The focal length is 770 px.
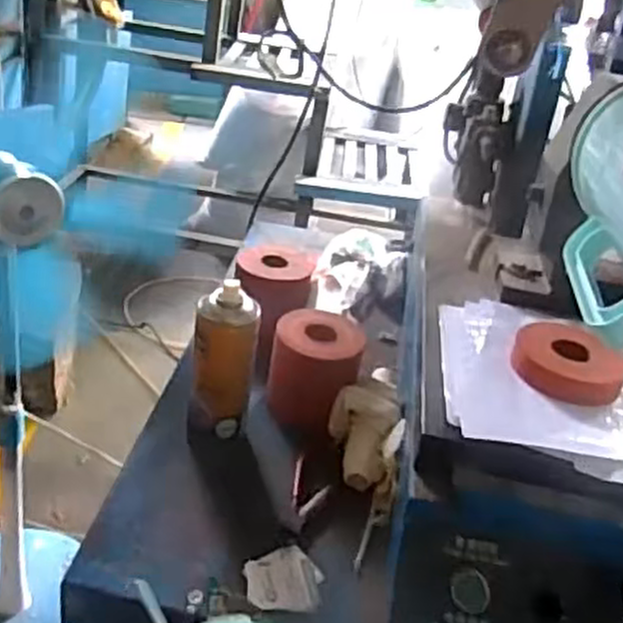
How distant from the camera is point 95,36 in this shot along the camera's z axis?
2.223 meters

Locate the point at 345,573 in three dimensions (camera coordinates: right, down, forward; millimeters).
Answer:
(28, 229, 729)

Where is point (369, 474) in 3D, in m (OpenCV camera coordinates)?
(0.055, 0.157, 0.794)

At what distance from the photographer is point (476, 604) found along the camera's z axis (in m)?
0.644

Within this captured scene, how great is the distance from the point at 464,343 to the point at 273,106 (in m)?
1.672

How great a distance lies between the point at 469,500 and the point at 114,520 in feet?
1.069

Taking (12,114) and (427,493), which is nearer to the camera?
(427,493)

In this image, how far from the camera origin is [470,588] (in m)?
0.643

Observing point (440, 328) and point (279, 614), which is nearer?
point (279, 614)

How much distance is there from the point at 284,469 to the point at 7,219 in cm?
44.2

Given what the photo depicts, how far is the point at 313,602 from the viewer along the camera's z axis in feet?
2.312

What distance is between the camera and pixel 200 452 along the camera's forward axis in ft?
2.704

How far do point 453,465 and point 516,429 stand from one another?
0.210ft

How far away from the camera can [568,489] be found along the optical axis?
0.646 meters

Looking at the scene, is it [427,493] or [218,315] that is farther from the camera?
[218,315]

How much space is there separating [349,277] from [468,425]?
0.549 meters

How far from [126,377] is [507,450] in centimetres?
147.7

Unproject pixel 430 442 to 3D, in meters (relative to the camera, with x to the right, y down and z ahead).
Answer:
(0.095, 0.103, 0.656)

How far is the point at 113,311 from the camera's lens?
2.490m

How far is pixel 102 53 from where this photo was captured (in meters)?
2.253

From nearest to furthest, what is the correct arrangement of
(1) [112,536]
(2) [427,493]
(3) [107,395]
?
(2) [427,493] → (1) [112,536] → (3) [107,395]

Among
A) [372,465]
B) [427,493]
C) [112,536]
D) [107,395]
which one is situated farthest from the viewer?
[107,395]

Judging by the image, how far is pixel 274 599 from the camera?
69.5 cm
